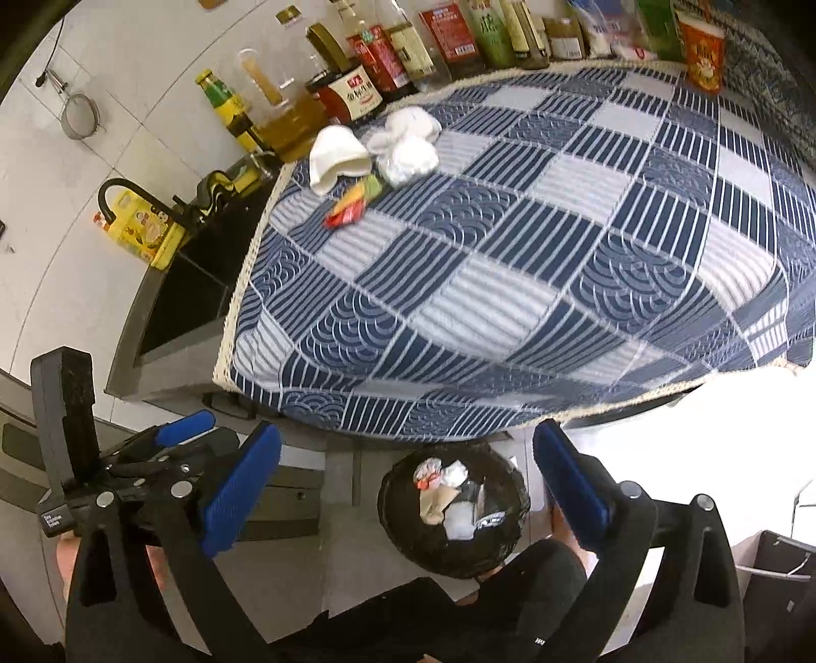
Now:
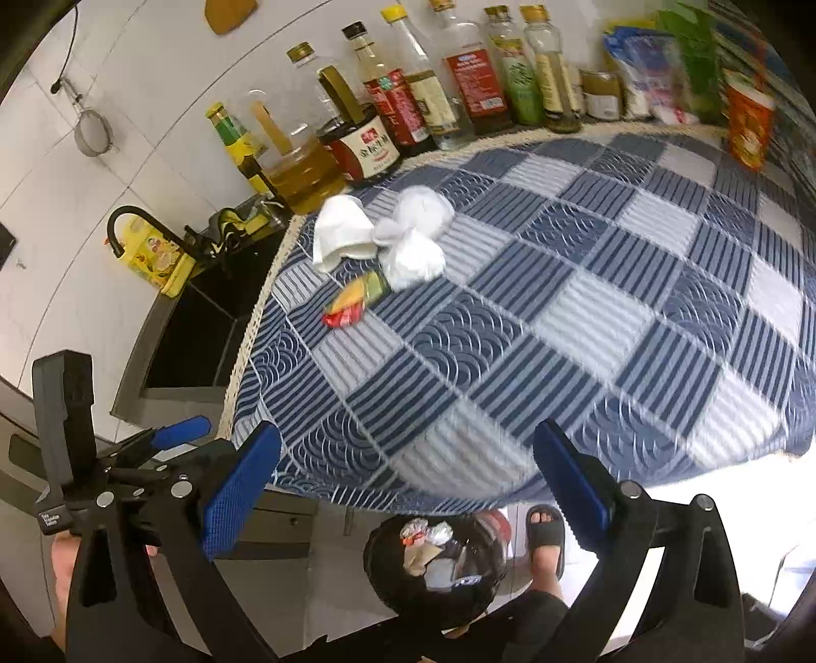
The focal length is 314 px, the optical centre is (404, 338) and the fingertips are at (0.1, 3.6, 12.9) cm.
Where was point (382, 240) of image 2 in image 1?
[377, 149]
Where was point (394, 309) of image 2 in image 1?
[395, 203]
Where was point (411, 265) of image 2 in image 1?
[407, 160]
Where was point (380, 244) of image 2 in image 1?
[376, 152]
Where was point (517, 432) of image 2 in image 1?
[532, 270]
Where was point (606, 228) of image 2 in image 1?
[579, 126]
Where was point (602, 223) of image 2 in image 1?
[575, 123]
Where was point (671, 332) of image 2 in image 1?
[654, 190]
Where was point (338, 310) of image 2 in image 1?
[340, 210]
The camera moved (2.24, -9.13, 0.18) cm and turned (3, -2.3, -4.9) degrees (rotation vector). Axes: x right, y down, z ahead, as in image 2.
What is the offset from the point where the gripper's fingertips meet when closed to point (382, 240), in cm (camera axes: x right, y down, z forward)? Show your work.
In image 1: (377, 149)
Lens distortion: too large to triangulate
Depth ~ 30.4 cm
Right of the camera ~ -2.2 cm
Down from the camera ~ -9.8 cm
Offset = (right, down, depth) - fingertips = (-2.2, -9.8, 30.4) - (0.1, 3.6, 12.9) = (-2.3, -13.4, 17.5) cm
Is that point where the fingertips would close? no
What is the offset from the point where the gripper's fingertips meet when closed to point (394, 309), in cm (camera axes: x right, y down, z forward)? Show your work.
In image 1: (395, 203)
Lens distortion: too large to triangulate
Depth ~ 29.7 cm
Right of the camera = (x - centre x) * depth / focal length = (394 - 404) * 29.7 / 314 = -0.9 cm
Down from the camera = (y - centre y) * depth / focal length = (309 - 338) * 29.7 / 314 = -2.7 cm
Offset = (right, down, depth) - fingertips = (-0.9, -2.7, 29.7) - (0.1, 3.6, 12.9) = (-1.0, -6.3, 16.8) cm
Is that point where the fingertips would close? no
